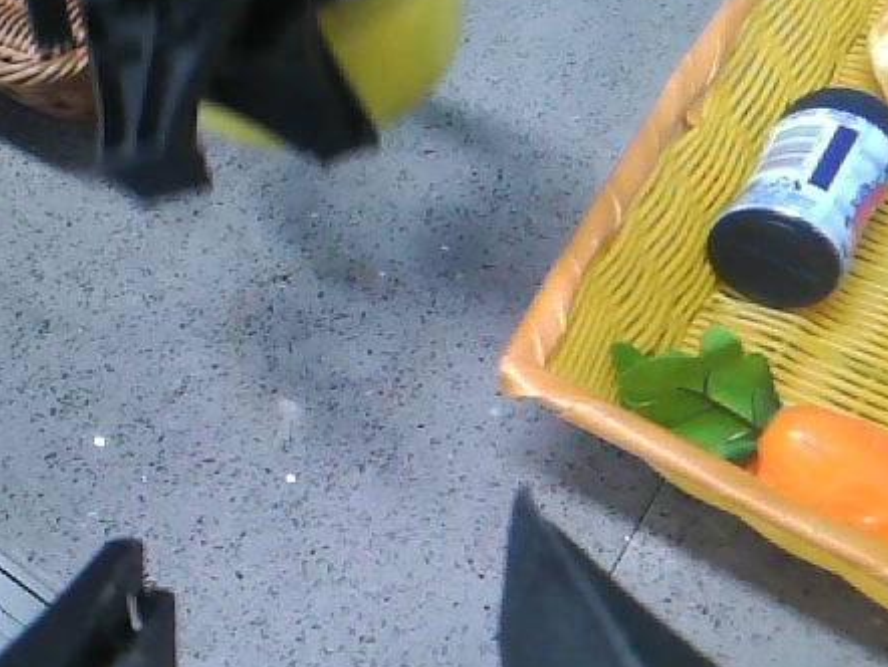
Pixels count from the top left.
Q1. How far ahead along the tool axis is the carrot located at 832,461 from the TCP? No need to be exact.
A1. 17 cm.

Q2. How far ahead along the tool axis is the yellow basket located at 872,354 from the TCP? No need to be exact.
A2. 24 cm.

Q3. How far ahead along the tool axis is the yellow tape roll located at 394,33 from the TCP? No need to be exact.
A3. 21 cm.

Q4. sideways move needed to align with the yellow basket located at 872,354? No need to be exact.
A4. 20 cm right.

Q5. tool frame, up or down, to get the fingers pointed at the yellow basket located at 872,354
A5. Down.

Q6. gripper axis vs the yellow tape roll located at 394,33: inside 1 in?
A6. No.

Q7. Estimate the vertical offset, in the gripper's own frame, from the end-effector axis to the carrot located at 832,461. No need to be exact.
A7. 7 cm down.

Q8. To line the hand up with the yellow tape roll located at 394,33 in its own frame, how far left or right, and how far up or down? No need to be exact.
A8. 2 cm right, 5 cm up.

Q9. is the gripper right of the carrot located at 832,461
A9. No.

